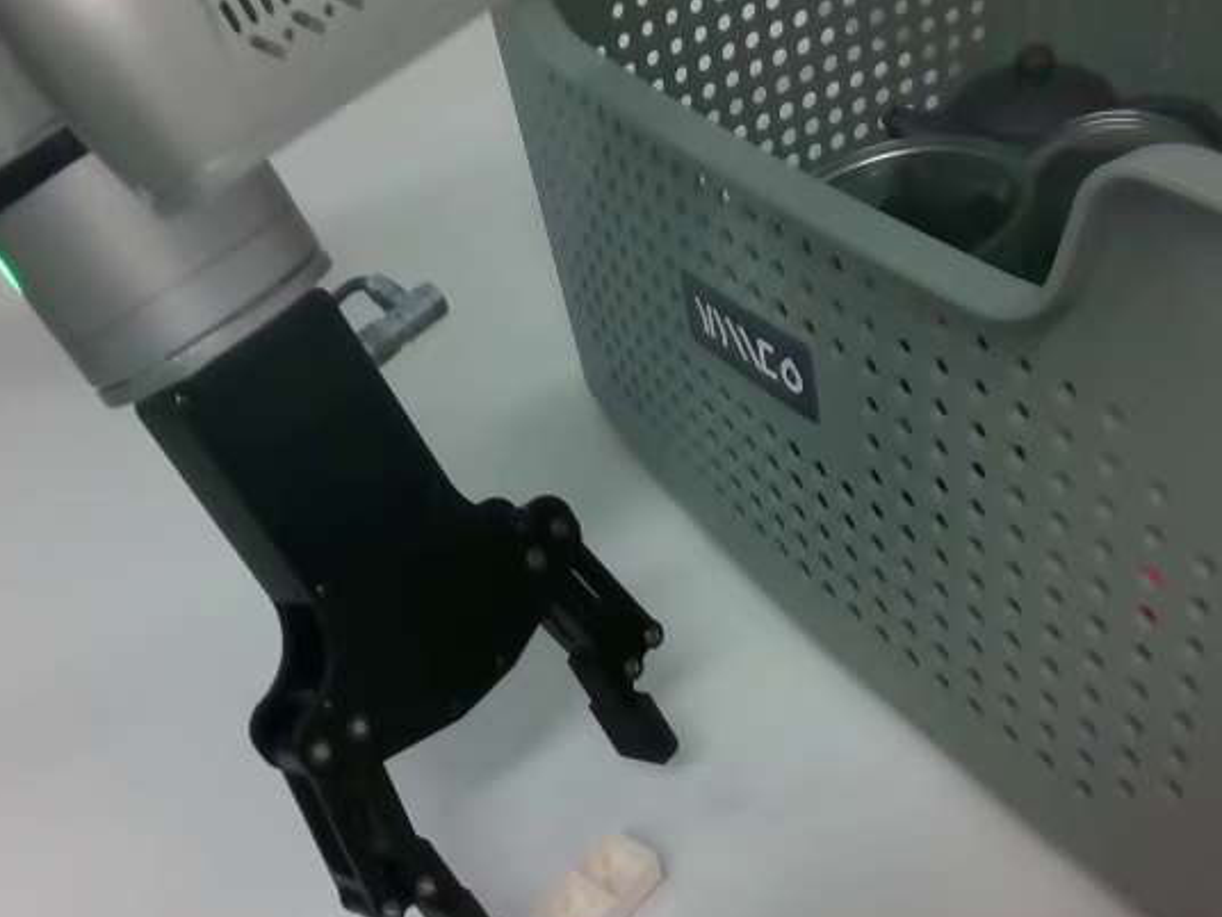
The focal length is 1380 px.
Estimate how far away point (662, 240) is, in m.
0.353
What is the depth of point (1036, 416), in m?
0.248
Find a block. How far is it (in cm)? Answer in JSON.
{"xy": [605, 890], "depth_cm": 34.2}
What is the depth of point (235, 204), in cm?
25.6
